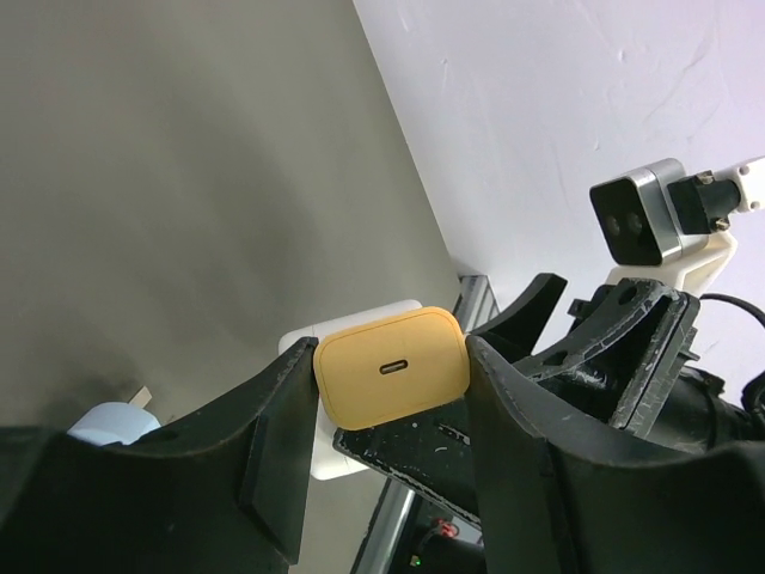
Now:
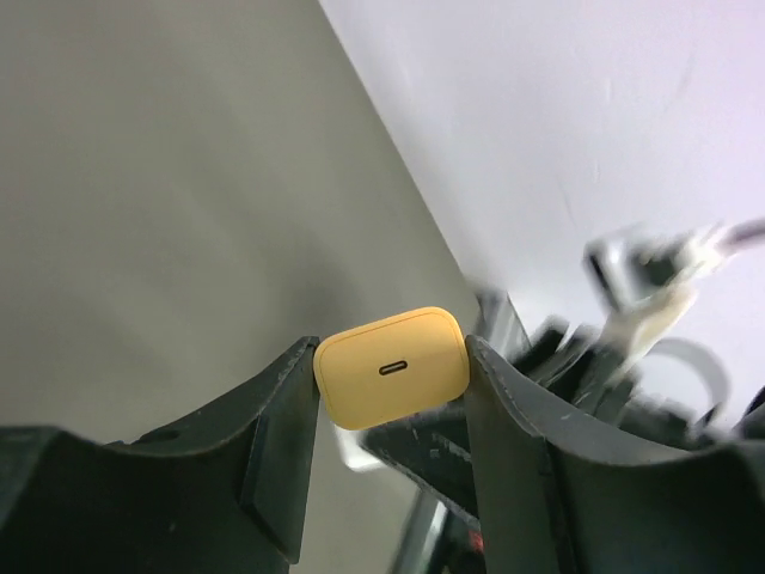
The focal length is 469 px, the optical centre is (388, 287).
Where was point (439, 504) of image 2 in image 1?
[410, 490]
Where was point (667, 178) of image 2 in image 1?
[672, 160]
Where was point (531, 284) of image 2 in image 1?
[515, 266]
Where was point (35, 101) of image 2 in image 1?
out of view
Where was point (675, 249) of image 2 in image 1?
moved
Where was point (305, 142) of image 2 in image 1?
[299, 71]
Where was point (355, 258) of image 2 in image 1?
[343, 211]
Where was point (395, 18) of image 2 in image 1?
out of view
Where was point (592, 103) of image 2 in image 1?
[606, 70]
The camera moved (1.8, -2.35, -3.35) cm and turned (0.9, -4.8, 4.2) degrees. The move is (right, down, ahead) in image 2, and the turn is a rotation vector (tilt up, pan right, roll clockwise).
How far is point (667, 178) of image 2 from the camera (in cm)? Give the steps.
In image 1: (672, 160)
Lens distortion: small
Corrected for the turn = (672, 160) rotated by (-0.9, 4.8, -4.2) degrees = (717, 138)
Shift in x = 717 - 667 = 50 px
Pixels from centre = 717 - 388 = 329 px
Depth = (focal length * move right - pixels from centre * move ahead) / shift = (469 * 1.8 - 329 * (-3.35)) / 50 = (844.2 - (-1102.15)) / 50 = 1946.35 / 50 = 38.9 cm
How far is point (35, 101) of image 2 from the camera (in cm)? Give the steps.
In image 1: out of view, so can't triangulate
Estimated depth ≈ 19.3 cm
